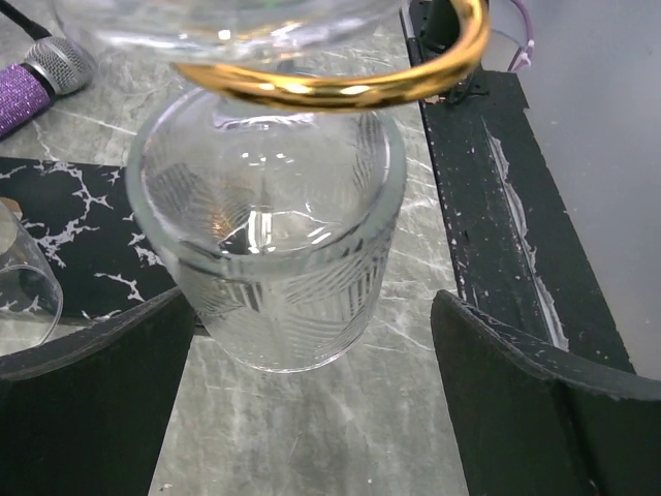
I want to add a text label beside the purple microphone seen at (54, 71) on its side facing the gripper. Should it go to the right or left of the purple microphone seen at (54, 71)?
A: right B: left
A
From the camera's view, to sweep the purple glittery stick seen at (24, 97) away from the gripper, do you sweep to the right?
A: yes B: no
B
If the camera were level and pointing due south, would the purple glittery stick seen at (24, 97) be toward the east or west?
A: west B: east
B
